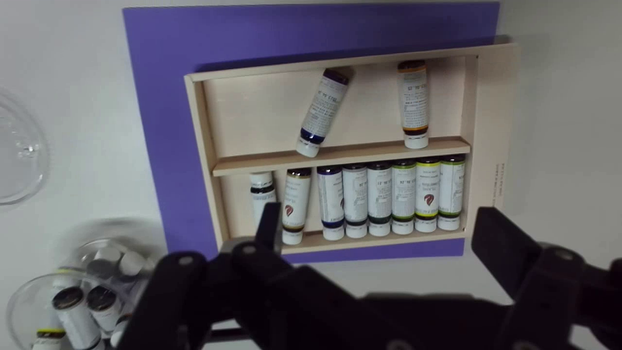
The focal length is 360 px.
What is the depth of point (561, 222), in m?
0.40
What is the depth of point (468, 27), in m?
0.32
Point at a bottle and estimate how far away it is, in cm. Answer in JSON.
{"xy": [333, 81], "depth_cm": 31.1}
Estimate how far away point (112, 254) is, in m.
0.37
